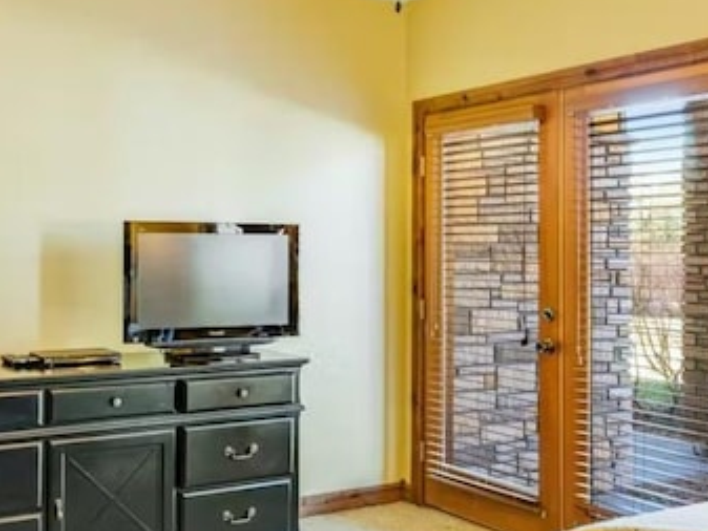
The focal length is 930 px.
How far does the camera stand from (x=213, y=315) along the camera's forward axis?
4.02m

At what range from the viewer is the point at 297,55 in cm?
472

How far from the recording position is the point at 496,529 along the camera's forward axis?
4.58 metres

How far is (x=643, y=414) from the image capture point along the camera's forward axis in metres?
3.93

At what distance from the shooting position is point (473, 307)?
4.73 metres

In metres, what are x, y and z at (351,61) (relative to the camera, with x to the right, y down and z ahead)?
(-0.01, -1.08, 4.92)

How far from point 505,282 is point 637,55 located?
4.00 ft

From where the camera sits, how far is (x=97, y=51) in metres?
4.09

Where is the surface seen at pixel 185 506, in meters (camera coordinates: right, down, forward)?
(-0.68, 0.98, 3.74)

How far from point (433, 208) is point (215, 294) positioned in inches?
57.6

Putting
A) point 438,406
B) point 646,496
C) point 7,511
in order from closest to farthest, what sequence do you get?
point 7,511
point 646,496
point 438,406

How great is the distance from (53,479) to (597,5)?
2.98 meters

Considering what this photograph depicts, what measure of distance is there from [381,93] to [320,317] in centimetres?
126

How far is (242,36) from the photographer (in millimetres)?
4534

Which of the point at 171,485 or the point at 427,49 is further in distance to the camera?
the point at 427,49

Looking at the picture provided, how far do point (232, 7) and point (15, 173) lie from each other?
138cm

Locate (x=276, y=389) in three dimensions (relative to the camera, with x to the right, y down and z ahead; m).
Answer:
(-0.34, 0.53, 4.01)

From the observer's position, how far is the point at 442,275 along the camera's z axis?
4.93 metres

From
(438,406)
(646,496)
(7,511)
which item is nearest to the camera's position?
(7,511)

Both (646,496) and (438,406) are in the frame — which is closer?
(646,496)

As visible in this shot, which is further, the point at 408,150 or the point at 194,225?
the point at 408,150

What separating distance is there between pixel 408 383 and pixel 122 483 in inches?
77.2

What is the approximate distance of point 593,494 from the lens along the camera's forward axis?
411cm
